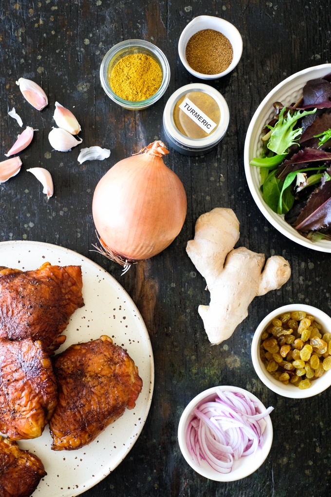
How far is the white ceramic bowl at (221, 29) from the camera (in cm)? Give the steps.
Endpoints: (178, 47), (242, 47)
Actual span ≈ 6.4 cm
Apparent span = 242 − 178 = 64 px
Focal length ≈ 720 px
Depth = focal length × actual span ÷ apparent span = 720 × 6.4 ÷ 64 = 72.0 cm
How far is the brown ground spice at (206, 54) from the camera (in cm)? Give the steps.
Endpoints: (185, 51), (233, 51)
Actual span ≈ 4.8 cm
Apparent span = 233 − 185 = 48 px
Depth = focal length × actual span ÷ apparent span = 720 × 4.8 ÷ 48 = 72.0 cm
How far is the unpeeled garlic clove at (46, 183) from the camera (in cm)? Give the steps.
Endpoints: (30, 168), (51, 196)
Actual span ≈ 3.6 cm
Apparent span = √((51 − 30)² + (196 − 168)²) = 35 px
Depth = focal length × actual span ÷ apparent span = 720 × 3.6 ÷ 35 = 74.1 cm
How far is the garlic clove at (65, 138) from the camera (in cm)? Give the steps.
Endpoints: (52, 127), (81, 142)
Actual span ≈ 3.3 cm
Apparent span = √((81 − 52)² + (142 − 127)²) = 33 px
Depth = focal length × actual span ÷ apparent span = 720 × 3.3 ÷ 33 = 72.0 cm
